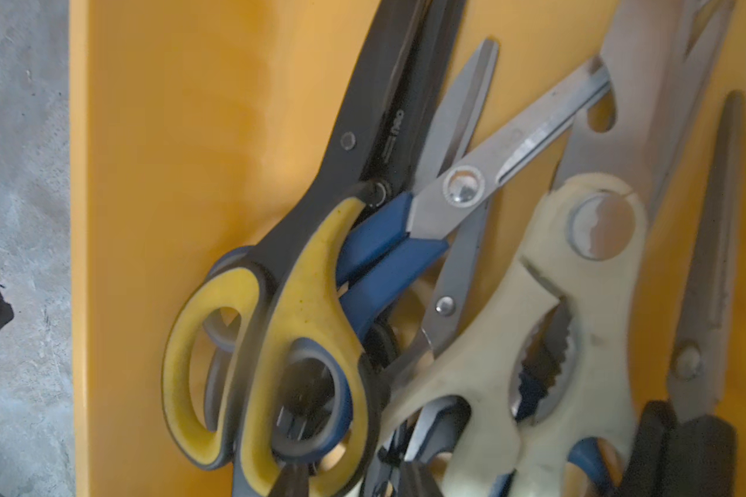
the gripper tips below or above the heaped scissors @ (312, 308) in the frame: Below.
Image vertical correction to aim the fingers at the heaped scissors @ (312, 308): Up.
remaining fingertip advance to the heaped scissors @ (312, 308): 2.7 cm.
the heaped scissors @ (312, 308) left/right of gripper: Left.
